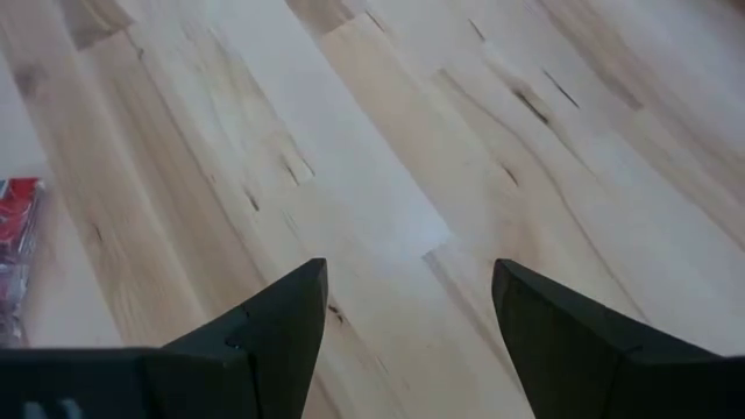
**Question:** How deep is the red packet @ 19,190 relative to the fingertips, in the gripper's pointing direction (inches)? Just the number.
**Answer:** 4.4

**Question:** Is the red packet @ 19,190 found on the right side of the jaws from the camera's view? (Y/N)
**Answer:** N

